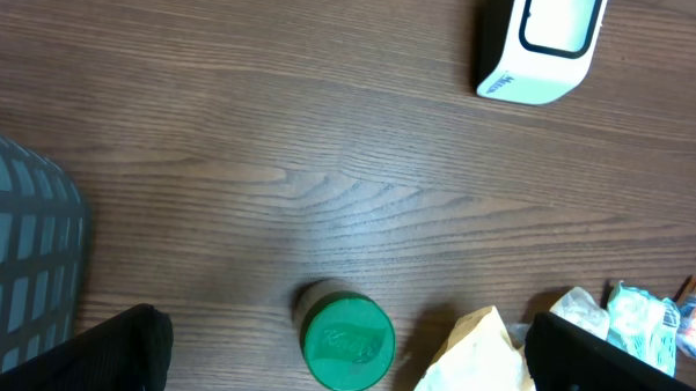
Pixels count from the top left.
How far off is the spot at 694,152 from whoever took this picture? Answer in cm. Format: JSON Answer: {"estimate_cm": 44.3}
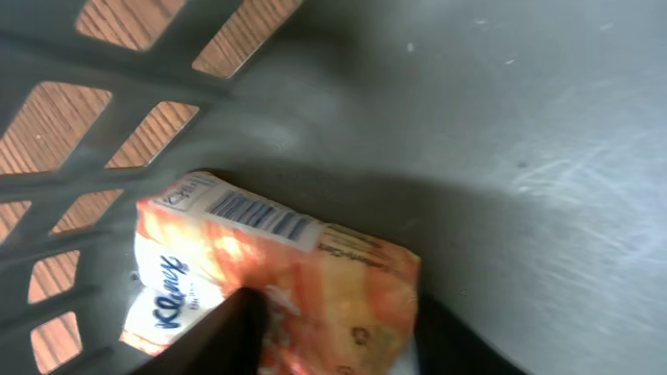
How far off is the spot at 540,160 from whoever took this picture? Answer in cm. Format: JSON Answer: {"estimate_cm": 8.4}
